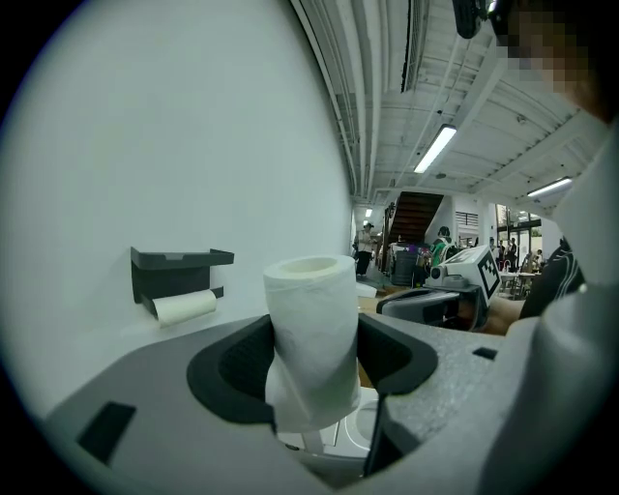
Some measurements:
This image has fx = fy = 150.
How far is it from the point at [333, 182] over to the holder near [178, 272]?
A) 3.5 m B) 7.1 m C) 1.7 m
C
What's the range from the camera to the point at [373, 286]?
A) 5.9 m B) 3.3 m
B
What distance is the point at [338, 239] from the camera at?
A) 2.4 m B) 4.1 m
A
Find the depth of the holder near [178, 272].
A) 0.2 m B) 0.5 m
A
